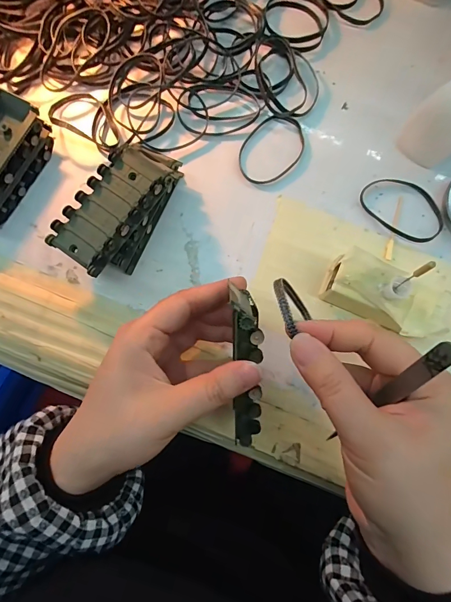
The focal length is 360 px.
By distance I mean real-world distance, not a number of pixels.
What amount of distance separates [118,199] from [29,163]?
0.10m

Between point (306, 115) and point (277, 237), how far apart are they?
117 millimetres

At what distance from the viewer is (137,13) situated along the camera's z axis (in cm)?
30.5

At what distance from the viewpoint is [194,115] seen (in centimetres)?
31.6

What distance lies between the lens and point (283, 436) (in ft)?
0.86

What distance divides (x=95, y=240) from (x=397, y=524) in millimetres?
236

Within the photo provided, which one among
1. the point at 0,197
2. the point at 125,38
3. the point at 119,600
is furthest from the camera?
the point at 119,600

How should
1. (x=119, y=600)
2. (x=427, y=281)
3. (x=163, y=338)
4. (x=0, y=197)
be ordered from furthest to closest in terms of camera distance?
1. (x=119, y=600)
2. (x=0, y=197)
3. (x=427, y=281)
4. (x=163, y=338)

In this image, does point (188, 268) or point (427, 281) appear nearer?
point (427, 281)

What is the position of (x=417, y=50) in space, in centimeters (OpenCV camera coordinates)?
(18.1, -23.5, 33.5)

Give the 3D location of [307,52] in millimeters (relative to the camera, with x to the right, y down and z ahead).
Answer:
(75, -227, 326)

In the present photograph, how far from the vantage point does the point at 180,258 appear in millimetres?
290

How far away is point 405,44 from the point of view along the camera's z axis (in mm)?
336

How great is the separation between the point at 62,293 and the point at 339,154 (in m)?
0.26

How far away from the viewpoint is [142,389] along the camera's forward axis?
0.20 m

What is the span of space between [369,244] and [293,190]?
0.08 metres

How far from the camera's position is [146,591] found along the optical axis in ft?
1.23

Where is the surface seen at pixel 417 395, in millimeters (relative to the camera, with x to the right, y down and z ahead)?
(94, 46, 175)

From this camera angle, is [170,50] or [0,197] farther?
[170,50]

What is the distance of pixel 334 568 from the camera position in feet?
0.67

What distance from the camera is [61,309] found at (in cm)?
27.3

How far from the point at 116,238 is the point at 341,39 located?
0.934 feet

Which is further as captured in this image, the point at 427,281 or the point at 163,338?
the point at 427,281
